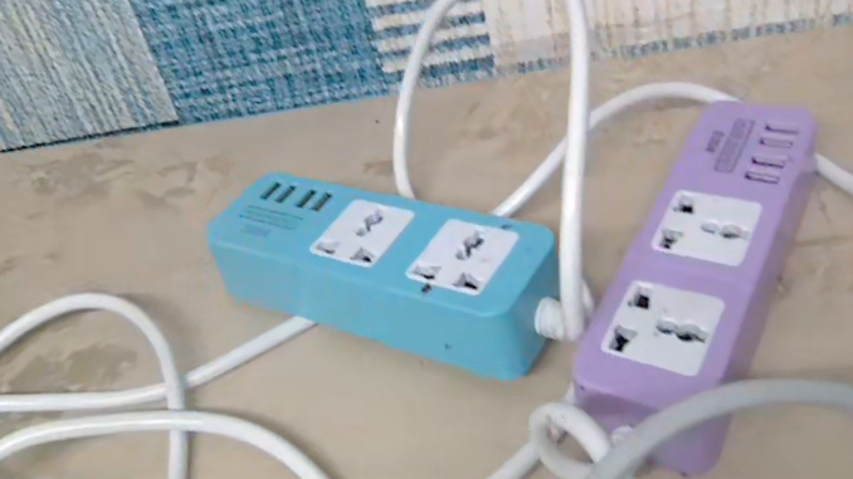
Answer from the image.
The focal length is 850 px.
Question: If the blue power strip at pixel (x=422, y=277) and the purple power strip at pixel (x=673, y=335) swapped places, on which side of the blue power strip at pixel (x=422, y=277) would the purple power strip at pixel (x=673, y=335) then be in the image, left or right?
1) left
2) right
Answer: 1

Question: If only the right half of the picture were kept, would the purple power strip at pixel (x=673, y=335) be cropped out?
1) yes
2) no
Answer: 2

